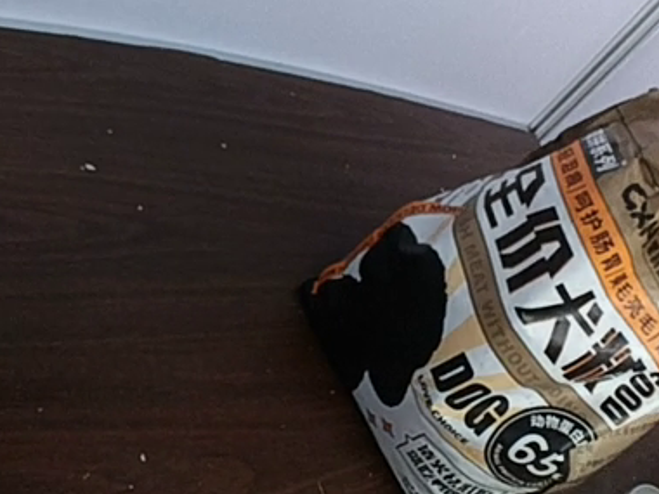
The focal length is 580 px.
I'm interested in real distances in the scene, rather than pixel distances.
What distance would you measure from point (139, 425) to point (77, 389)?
0.046 m

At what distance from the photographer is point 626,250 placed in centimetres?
27.1

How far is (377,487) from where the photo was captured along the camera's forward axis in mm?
411

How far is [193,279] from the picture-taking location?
43.6cm

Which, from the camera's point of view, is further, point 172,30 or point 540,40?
point 540,40

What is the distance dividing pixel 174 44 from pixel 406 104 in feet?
1.049

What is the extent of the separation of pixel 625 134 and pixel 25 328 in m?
0.377

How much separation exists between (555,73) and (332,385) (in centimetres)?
69.7

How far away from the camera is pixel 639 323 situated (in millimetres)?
278

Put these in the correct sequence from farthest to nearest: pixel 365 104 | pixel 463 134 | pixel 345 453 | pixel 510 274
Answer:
pixel 463 134 > pixel 365 104 > pixel 345 453 > pixel 510 274

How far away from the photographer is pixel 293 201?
54.2cm

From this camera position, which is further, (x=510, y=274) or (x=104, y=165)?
(x=104, y=165)

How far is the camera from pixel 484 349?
0.316 m

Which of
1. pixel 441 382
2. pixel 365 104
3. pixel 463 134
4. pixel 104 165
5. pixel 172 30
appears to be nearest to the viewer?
pixel 441 382

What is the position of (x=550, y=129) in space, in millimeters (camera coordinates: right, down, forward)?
(396, -209, 980)

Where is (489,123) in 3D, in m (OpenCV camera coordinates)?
(0.251, -0.191, 0.875)

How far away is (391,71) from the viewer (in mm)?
766

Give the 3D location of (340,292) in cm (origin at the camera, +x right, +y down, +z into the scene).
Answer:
(0.8, 3.3, 43.1)

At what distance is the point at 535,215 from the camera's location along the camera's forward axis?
303 mm

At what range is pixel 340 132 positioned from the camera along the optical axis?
0.646 metres

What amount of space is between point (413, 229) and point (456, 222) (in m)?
0.037

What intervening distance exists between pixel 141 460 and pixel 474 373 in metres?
0.209

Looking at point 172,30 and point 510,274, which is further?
point 172,30
